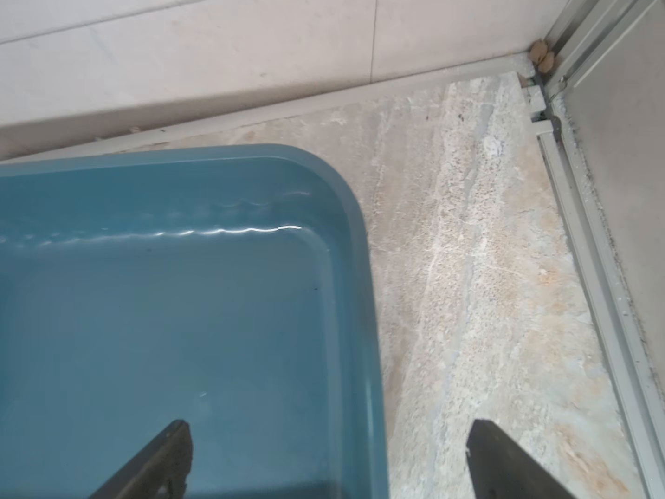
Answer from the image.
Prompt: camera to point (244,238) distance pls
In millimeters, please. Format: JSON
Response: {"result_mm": 231}

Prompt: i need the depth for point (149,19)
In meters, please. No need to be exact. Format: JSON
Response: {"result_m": 0.19}

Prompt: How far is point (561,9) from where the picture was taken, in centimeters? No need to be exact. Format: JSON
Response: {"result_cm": 24}

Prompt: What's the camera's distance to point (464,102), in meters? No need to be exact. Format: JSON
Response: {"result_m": 0.25}

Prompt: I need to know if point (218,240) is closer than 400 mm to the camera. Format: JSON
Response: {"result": true}

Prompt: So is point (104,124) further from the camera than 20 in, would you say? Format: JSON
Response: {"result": false}

